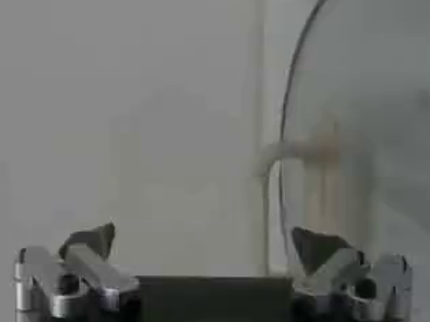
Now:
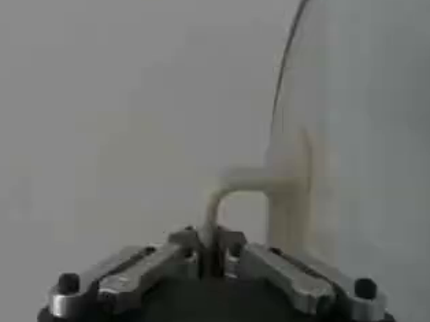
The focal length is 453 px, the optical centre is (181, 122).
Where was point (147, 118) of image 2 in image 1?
[98, 148]
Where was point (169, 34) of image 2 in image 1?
[124, 76]
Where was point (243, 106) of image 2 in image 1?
[184, 143]
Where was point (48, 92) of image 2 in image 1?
[10, 118]
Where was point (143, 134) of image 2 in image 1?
[93, 162]
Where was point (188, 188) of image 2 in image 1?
[130, 213]
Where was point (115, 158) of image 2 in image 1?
[67, 181]
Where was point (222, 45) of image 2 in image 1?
[170, 90]
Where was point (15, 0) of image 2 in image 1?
out of view
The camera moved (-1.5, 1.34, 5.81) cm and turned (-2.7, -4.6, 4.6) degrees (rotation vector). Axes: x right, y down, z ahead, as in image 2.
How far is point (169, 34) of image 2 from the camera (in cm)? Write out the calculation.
In image 1: (124, 76)
Lens distortion: small
Corrected for the turn = (124, 76) rotated by (2.7, 4.6, -4.6) degrees = (156, 58)
Parallax in y = 58 - 34 = 24 px
Pixels from centre = 58 - 122 = -64 px
Depth = (focal length * move down - pixels from centre * move ahead) / parallax = (453 * 1.34 - (-64) * 5.81) / 24 = (607.02 - (-371.84)) / 24 = 978.86 / 24 = 40.8 cm
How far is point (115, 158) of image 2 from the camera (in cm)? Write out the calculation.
In image 1: (67, 181)
Lens distortion: small
Corrected for the turn = (67, 181) rotated by (2.7, 4.6, -4.6) degrees = (110, 166)
Parallax in y = 166 - 158 = 8 px, too small to triangulate
Depth: about 44.6 cm
